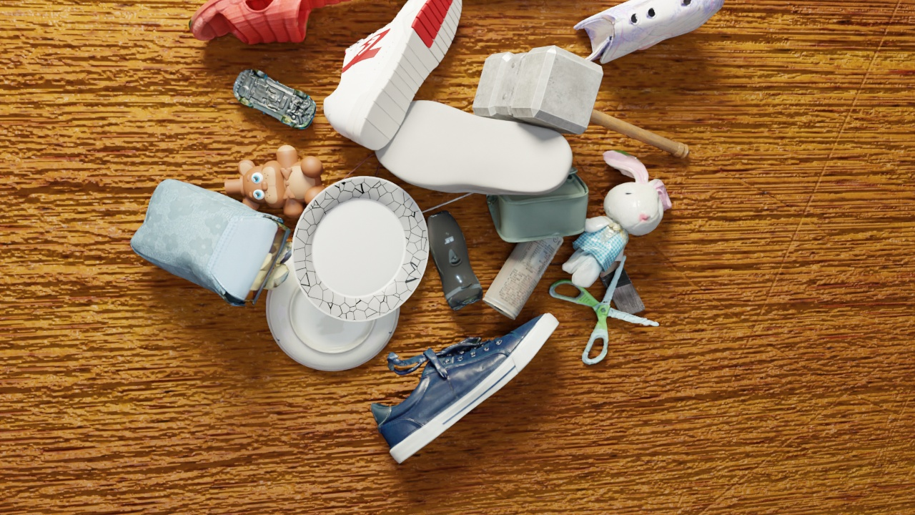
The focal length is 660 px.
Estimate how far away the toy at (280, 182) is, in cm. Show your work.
Edge pixels: (224, 186), (324, 187)
Actual span parallel to the image plane ≈ 12.9 cm
Span in pixels = √((324 − 224)² + (187 − 186)²) = 100 px
Distance = focal length × actual span / span in pixels = 660 × 12.9 / 100 = 85.1 cm
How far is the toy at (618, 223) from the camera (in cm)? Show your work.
Edge pixels: (634, 156), (586, 287)
Actual span parallel to the image plane ≈ 19.1 cm
Span in pixels = √((634 − 586)² + (287 − 156)²) = 140 px
Distance = focal length × actual span / span in pixels = 660 × 19.1 / 140 = 90.0 cm
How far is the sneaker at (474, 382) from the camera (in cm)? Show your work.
Edge pixels: (385, 439), (550, 313)
Actual span parallel to the image plane ≈ 28.8 cm
Span in pixels = √((550 − 385)² + (439 − 313)²) = 208 px
Distance = focal length × actual span / span in pixels = 660 × 28.8 / 208 = 91.4 cm
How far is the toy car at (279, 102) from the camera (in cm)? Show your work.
Edge pixels: (235, 80), (314, 117)
Actual span parallel to the image plane ≈ 11.2 cm
Span in pixels = √((314 − 235)² + (117 − 80)²) = 87 px
Distance = focal length × actual span / span in pixels = 660 × 11.2 / 87 = 85.0 cm
